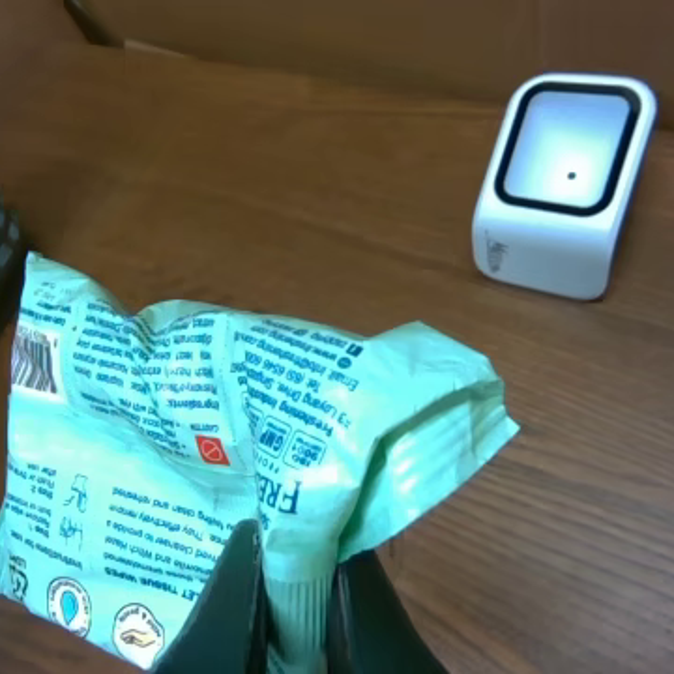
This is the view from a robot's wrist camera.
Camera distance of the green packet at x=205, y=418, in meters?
0.106
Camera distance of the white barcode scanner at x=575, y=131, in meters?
0.381
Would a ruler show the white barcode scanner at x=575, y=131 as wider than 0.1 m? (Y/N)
N.
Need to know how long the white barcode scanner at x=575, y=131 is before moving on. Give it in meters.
0.139
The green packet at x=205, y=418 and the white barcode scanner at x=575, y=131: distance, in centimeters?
36.4
